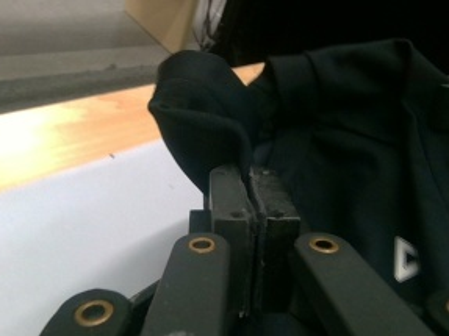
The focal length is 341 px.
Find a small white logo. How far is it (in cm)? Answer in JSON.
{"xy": [405, 260], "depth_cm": 17.6}
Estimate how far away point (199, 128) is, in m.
0.12
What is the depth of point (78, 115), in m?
0.34
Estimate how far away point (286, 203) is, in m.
0.09
